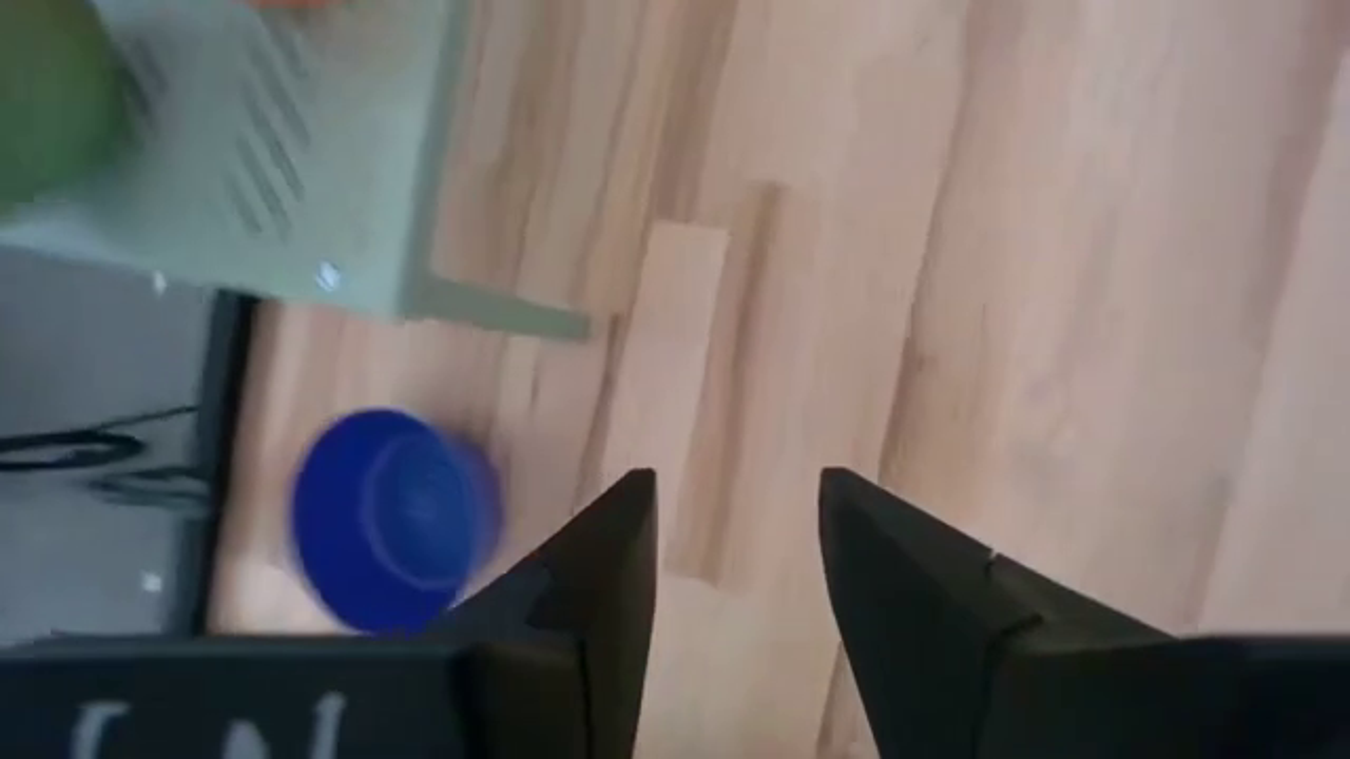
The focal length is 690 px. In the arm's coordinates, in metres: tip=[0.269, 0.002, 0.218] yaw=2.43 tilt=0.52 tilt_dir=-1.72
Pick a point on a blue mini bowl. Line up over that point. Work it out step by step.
Blue mini bowl: pixel (395, 498)
Going straight down, the gripper lands at: (842, 463)
Offset right in the picture ≈ -0.253 m
Offset up in the picture ≈ -0.020 m
Picture right, in the arm's axes = (cos(yaw), sin(yaw)) = (cos(2.43), sin(2.43)) = (-0.757, 0.653)
Picture up, in the arm's axes = (-sin(yaw), cos(yaw)) = (-0.653, -0.757)
Move = offset right × picture right + offset up × picture up = -0.253 × (-0.757, 0.653) + (-0.020) × (-0.653, -0.757) = (0.205, -0.150) m
Goal = tip + move = (0.269, 0.002) + (0.205, -0.150) = (0.474, -0.148) m
Length of the move = √(0.205² + (-0.150)²) = 0.254 m
Lined up already (within 0.02 m)? 0.254 ≥ 0.02, so no
